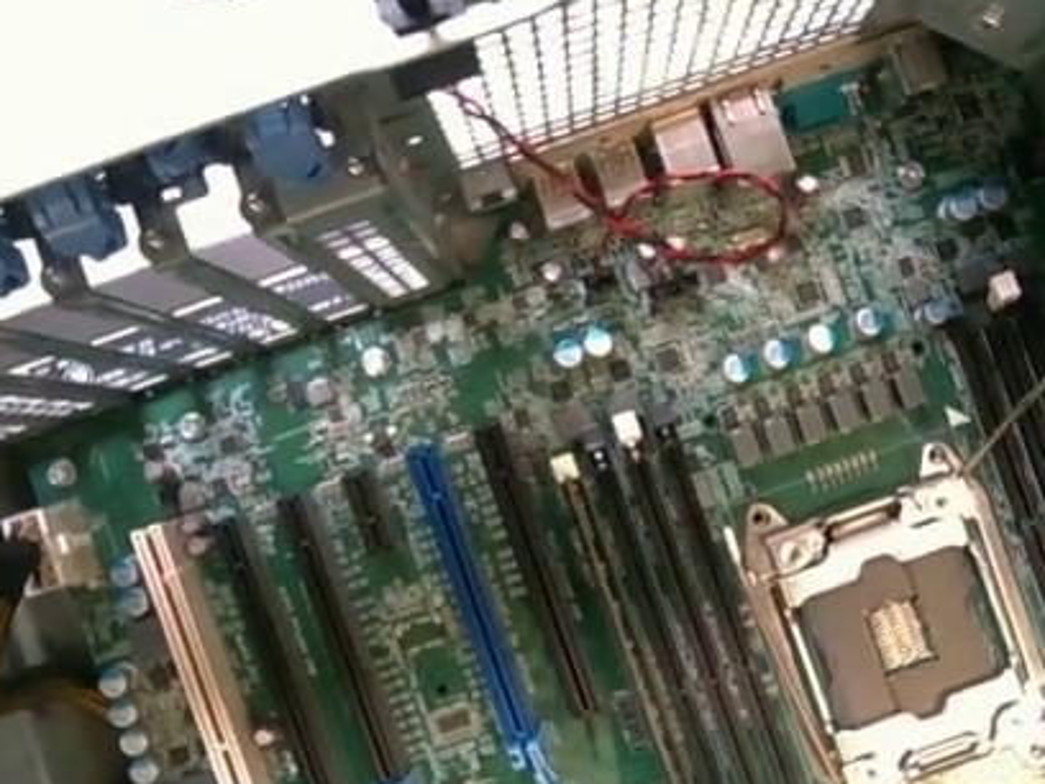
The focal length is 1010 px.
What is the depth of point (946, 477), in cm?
29.7
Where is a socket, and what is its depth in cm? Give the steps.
Position in the image: (902, 636)
Edge pixels: (852, 508), (950, 764)
Size in pixels = √((950 - 852)² + (764 - 508)²) = 274 px
Actual size ≈ 8.1 cm
Distance from the camera = focal length · actual size / size in pixels = 1010 · 8.1 / 274 = 29.9 cm
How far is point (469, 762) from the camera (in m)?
0.303
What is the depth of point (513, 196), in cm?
27.7
